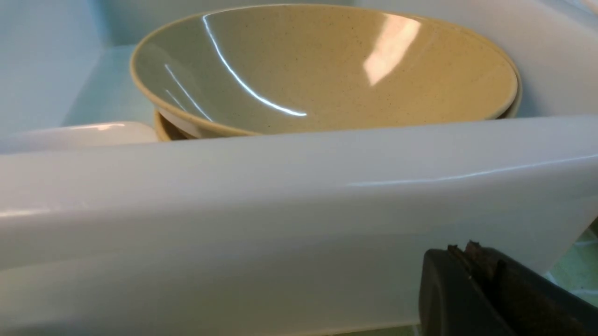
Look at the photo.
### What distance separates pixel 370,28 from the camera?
34.0 cm.

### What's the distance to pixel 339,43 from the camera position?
34.5 cm.

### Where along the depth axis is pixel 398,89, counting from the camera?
32.4 cm.

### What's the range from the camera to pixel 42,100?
39.2 cm.

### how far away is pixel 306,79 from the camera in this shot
34.7 cm.

